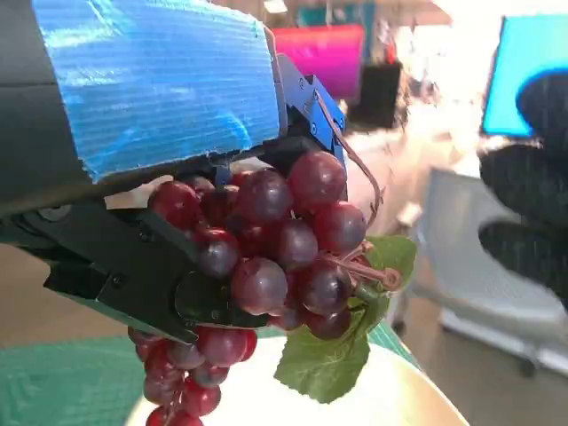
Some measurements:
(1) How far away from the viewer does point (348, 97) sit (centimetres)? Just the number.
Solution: 181.2
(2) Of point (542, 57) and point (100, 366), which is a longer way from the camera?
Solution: point (542, 57)
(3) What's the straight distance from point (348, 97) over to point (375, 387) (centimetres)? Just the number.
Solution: 171.7
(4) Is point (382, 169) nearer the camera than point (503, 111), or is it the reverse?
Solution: point (503, 111)
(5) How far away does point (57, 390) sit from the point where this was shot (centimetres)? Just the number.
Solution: 31.5
